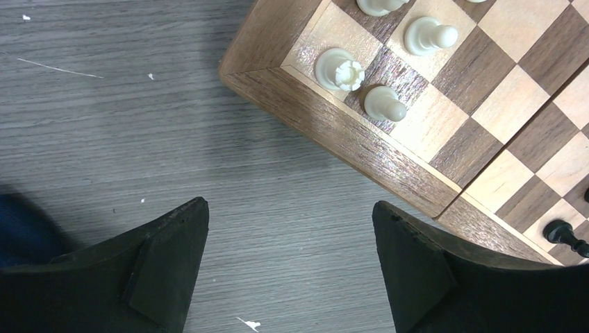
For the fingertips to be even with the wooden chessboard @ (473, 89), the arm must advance 1.5 inches.
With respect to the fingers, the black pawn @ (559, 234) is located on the right.
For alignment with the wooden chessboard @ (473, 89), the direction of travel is right.
